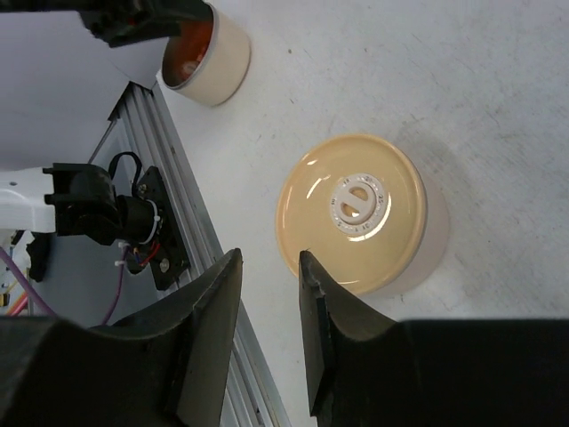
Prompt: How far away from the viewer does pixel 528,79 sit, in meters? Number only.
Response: 0.247

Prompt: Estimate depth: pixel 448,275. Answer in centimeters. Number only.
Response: 25.8

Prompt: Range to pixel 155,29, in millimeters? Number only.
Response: 358

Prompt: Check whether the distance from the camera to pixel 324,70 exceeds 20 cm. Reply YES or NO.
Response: YES

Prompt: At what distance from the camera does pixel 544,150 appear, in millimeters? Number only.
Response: 233

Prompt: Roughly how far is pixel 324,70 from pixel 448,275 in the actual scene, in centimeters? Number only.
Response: 24.4

